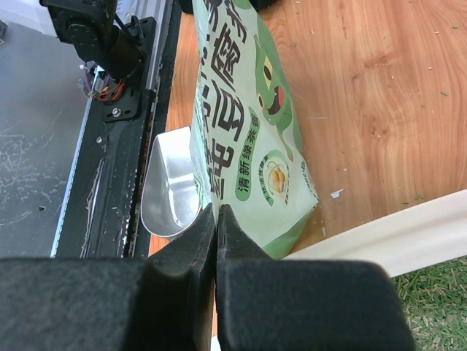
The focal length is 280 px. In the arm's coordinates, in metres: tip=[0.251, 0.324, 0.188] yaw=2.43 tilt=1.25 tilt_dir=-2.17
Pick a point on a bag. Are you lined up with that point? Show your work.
Bag: pixel (245, 142)
Going straight down, the gripper lands at: (276, 246)
Gap right in the image ≈ 0.010 m, ignoring height (the point only appears left of the landing spot because of the viewpoint)
Gap up in the image ≈ 0.047 m
Image right, in the arm's axes = (cos(yaw), sin(yaw)) = (cos(2.43), sin(2.43)) = (-0.757, 0.653)
Image up, in the arm's axes = (-sin(yaw), cos(yaw)) = (-0.653, -0.757)
Move = gap right × image right + gap up × image up = 0.010 × (-0.757, 0.653) + 0.047 × (-0.653, -0.757) = (-0.038, -0.029) m
New position = tip + move = (0.251, 0.324) + (-0.038, -0.029) = (0.213, 0.295) m
Distance to move = √((-0.038)² + (-0.029)²) = 0.048 m
Lined up (within 0.02 m)? 0.048 ≥ 0.02, so no
